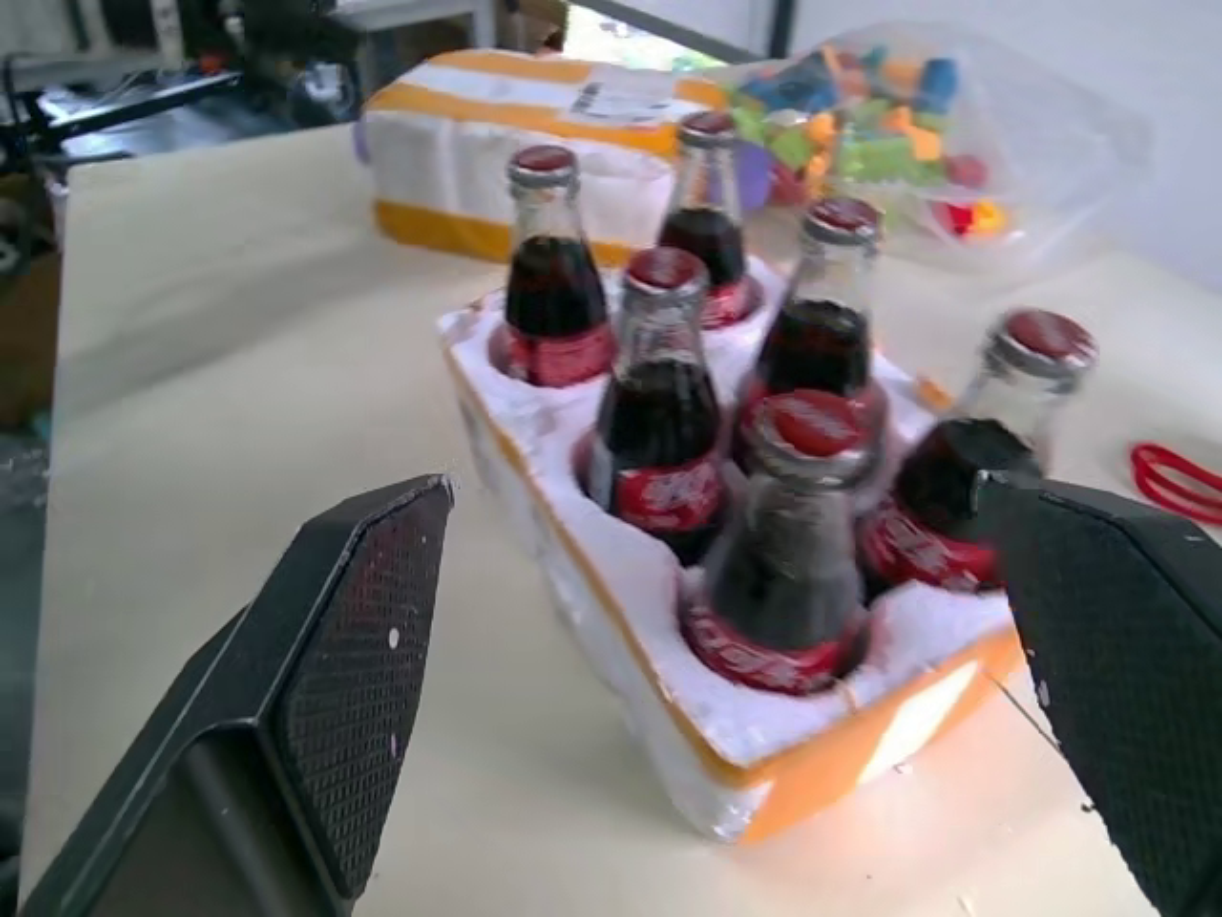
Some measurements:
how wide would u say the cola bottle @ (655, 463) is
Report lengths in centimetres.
About 4.2 cm.
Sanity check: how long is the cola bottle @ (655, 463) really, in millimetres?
102 mm, roughly.
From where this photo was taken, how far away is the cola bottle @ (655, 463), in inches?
10.5 in, roughly.
